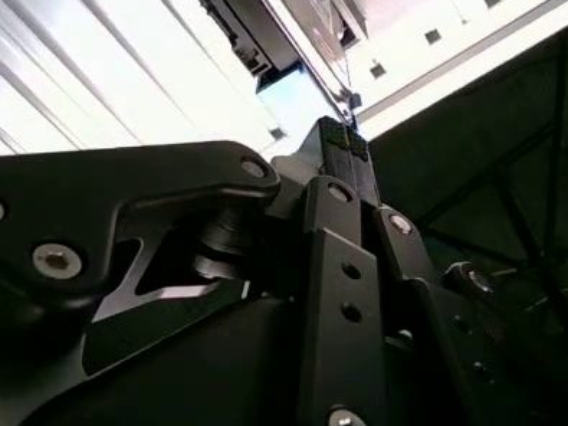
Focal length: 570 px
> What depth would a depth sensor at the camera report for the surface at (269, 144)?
Approx. 397 mm
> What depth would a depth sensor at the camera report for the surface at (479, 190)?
Approx. 1363 mm
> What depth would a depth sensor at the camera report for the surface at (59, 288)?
Approx. 70 mm
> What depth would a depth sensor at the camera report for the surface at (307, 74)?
Approx. 198 mm
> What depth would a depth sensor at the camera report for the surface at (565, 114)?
Approx. 1256 mm
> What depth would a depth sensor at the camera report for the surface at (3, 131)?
Approx. 398 mm
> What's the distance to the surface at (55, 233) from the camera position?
Approx. 76 mm
